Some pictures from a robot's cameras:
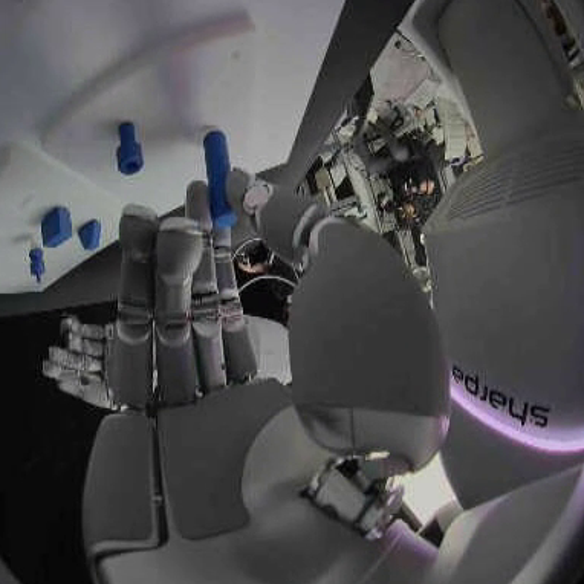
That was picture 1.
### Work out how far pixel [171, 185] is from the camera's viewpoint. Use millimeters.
149 mm

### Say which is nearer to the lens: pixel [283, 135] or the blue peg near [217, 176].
the blue peg near [217, 176]

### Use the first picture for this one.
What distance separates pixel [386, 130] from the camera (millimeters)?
2080 mm

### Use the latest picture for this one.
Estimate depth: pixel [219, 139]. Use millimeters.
110 mm

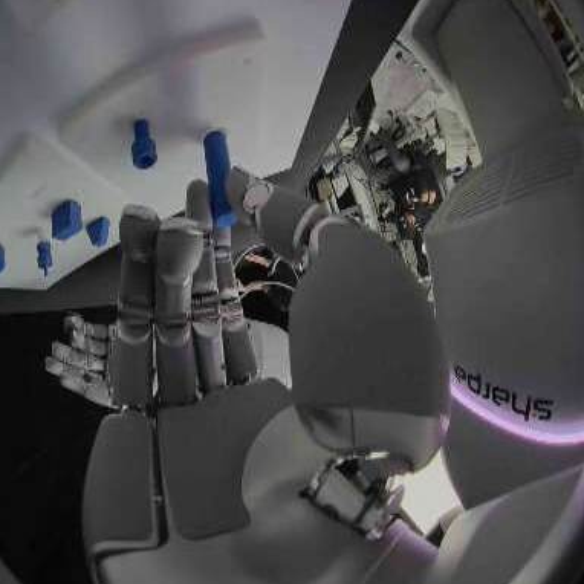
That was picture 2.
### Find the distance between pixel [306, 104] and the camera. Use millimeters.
133 mm

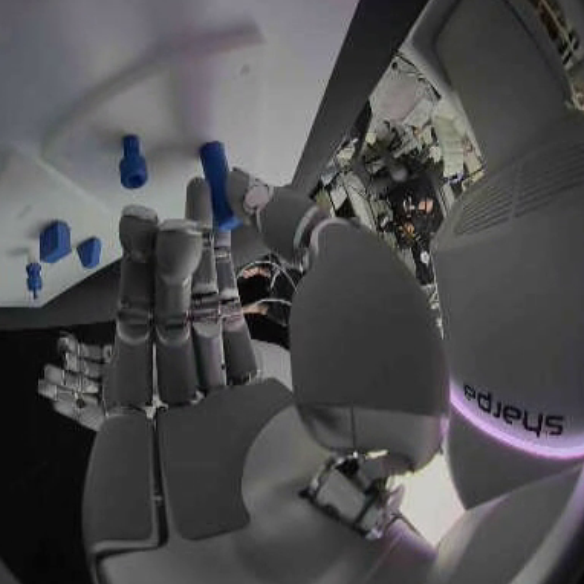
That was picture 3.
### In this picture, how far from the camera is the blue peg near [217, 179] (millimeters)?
108 mm

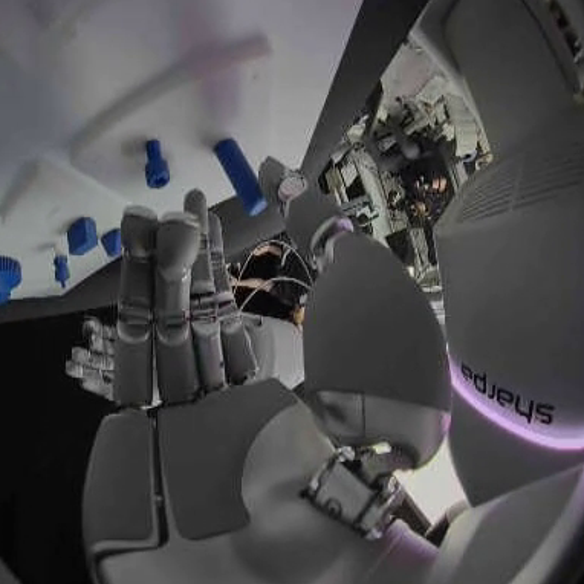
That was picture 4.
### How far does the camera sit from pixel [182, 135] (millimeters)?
91 mm

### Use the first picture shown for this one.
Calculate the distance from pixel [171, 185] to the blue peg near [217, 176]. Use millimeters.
76 mm

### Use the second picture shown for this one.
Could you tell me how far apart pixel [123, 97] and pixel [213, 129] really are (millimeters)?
64 mm

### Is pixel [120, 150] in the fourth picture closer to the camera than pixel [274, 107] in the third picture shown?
yes

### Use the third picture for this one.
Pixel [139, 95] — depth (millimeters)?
52 mm

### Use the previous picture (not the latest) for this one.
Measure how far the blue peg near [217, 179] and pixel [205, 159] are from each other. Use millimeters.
13 mm

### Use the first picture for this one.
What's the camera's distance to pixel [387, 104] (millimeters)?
1963 mm

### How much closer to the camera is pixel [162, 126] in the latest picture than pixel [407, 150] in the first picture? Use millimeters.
2014 mm

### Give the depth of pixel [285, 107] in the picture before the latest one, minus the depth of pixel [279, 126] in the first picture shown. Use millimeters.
-37 mm

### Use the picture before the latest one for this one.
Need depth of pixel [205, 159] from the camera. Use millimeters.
104 mm

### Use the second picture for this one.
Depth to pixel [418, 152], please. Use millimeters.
2153 mm

